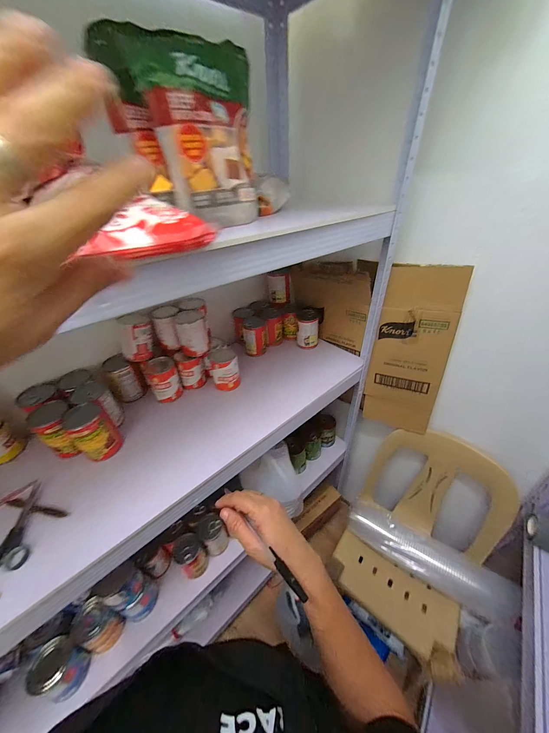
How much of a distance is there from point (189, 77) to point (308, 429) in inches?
34.94

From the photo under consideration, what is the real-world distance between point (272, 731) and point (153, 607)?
0.703m

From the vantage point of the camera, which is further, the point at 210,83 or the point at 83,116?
the point at 210,83

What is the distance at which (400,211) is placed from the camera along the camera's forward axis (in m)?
0.541

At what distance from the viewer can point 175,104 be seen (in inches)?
11.87

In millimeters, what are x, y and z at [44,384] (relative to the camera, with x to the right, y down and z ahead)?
(-523, 42, 583)

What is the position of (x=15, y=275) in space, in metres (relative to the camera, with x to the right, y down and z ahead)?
(-0.096, -0.034, 0.095)

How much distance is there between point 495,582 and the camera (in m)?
0.743

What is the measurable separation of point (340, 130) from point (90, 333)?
0.835 metres

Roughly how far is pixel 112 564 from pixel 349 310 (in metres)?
0.792

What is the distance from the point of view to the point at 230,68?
1.164 feet

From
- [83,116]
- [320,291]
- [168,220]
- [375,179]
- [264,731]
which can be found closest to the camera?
[83,116]

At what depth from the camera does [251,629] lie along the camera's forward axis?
1.049 meters

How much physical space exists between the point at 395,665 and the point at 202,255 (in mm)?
1493

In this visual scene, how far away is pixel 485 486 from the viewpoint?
800 millimetres

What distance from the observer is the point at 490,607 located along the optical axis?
741 millimetres

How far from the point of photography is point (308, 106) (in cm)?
63.9

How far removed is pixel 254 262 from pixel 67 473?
574 millimetres

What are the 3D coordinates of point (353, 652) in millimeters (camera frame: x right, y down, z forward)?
(87, 314, 281)

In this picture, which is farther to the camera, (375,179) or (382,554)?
(382,554)

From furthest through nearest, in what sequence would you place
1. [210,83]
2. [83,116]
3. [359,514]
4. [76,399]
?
[359,514], [76,399], [210,83], [83,116]

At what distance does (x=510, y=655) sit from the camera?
0.611 meters
